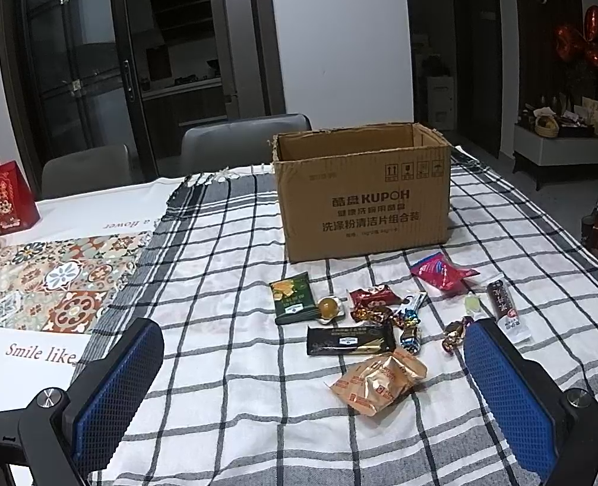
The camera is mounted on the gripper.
[INFO] farthest of the pink packet at (440, 271) and the red gift bag at (9, 194): The red gift bag.
[INFO] range to the point at (487, 85): 268.7 cm.
[INFO] which nearer the green packet at (290, 298) vs the black bar at (349, 340): The black bar.
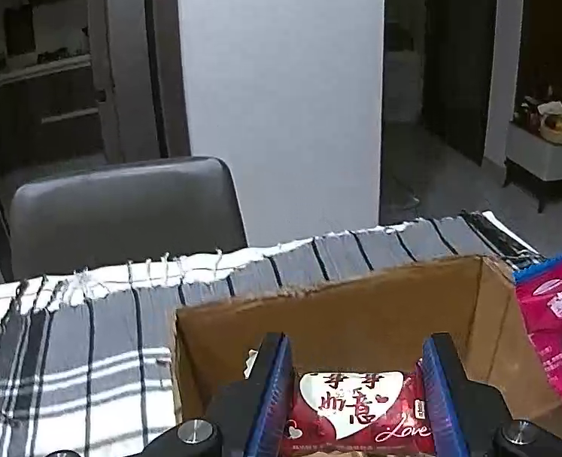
[INFO] farthest of the checked cloth at (76, 364) and the white heart at (357, 412): The checked cloth.
[INFO] range to the point at (501, 322): 31.2 cm.
[INFO] which nearer the point at (387, 144) vs the point at (222, 319): The point at (222, 319).
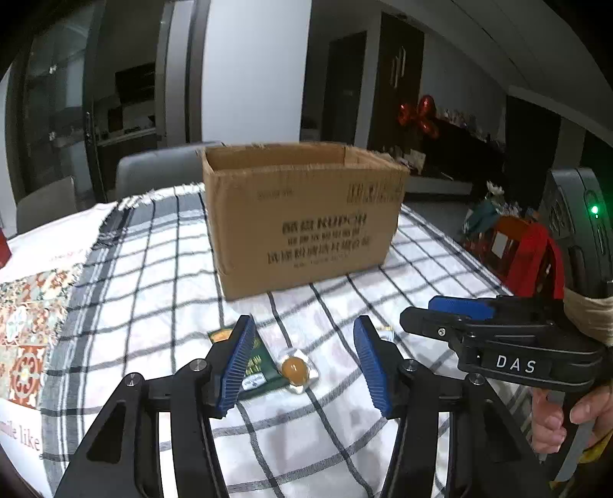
[INFO] farthest of the point at (433, 145) and the open cardboard box at (303, 215): The point at (433, 145).
[INFO] range to the point at (313, 406): 17.7 cm.
[INFO] which nearer the point at (444, 335) vs the point at (308, 449): The point at (444, 335).
